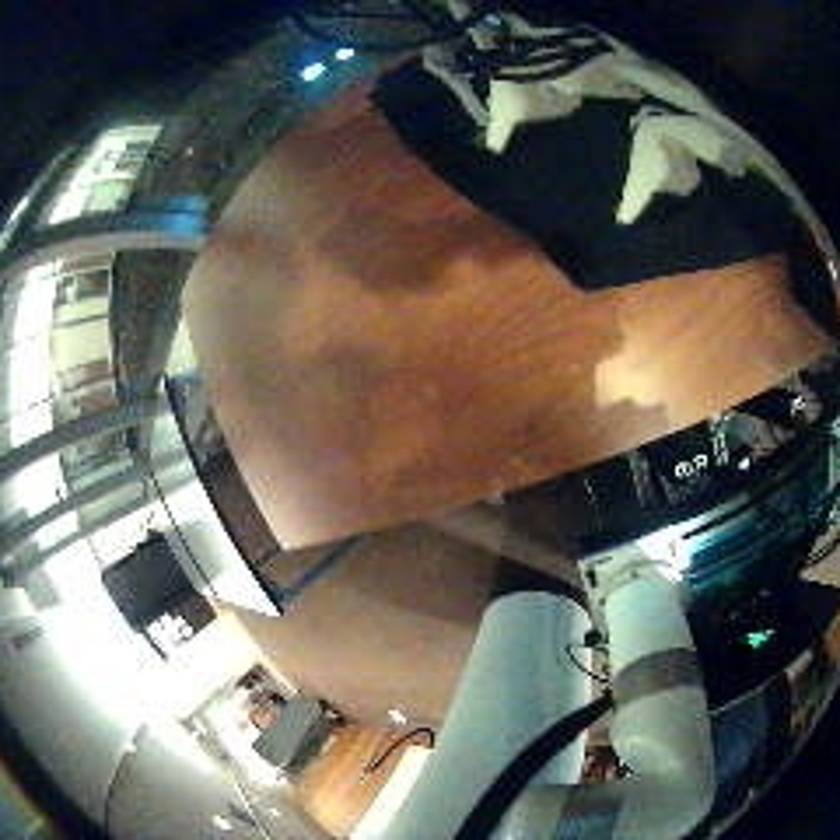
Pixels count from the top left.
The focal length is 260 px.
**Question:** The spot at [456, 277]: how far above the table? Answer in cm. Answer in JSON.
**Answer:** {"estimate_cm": 0}

